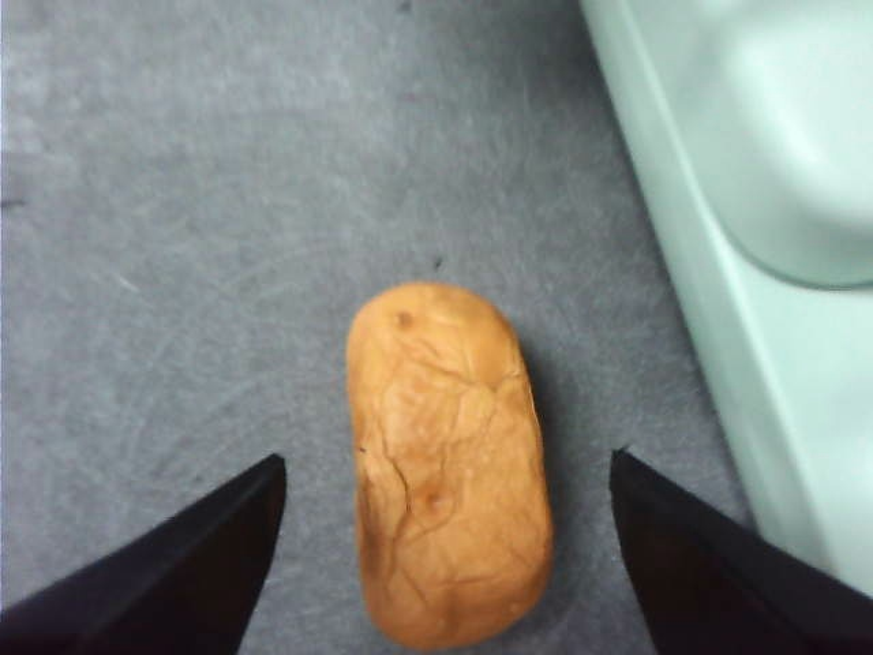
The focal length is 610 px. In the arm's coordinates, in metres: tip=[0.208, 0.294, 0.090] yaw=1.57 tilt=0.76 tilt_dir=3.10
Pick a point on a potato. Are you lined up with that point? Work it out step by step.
Potato: pixel (448, 463)
Going straight down, the gripper lands at: (447, 486)
Gap right in the image ≈ 0.000 m
Gap up in the image ≈ 0.006 m
Image right, in the arm's axes = (cos(yaw), sin(yaw)) = (cos(1.57), sin(1.57)) = (0.001, 1.000)
Image up, in the arm's axes = (-sin(yaw), cos(yaw)) = (-1.000, 0.001)
Move = gap right × image right + gap up × image up = 0.000 × (0.001, 1.000) + 0.006 × (-1.000, 0.001) = (-0.006, 0.000) m
Target = tip + move = (0.208, 0.294) + (-0.006, 0.000) = (0.202, 0.294) m
Distance to move = √((-0.006)² + 0.000²) = 0.006 m
Lined up (within 0.02 m)? 0.006 < 0.02, so yes
